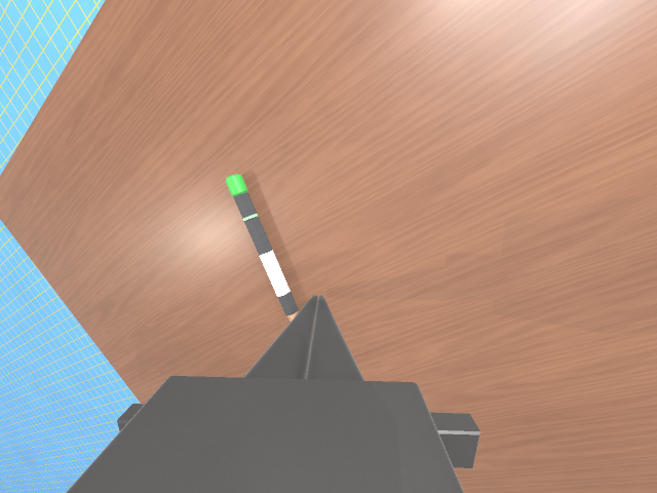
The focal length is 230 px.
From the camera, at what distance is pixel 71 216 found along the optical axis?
19.2 cm

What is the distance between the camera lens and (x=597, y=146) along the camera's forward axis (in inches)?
3.91

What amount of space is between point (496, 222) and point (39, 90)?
31.3 centimetres

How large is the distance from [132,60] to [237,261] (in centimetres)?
13.9

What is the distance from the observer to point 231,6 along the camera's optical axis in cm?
12.0

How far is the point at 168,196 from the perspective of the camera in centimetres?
16.2

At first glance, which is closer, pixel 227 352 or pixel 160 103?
pixel 160 103

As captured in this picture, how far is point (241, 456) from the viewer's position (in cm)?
3.9

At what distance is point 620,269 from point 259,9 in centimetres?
21.7

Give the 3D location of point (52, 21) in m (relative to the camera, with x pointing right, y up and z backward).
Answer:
(-0.178, 0.145, -0.149)

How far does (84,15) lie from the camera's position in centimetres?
14.2

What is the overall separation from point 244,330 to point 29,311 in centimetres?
26.8

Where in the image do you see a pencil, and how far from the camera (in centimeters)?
[262, 243], 14.3 centimeters

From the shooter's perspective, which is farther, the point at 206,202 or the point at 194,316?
the point at 194,316

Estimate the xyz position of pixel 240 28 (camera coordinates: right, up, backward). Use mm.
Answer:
(-46, 115, -122)

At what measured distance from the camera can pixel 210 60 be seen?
13.0cm

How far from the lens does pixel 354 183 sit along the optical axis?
129 mm

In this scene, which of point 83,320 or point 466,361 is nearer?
point 466,361
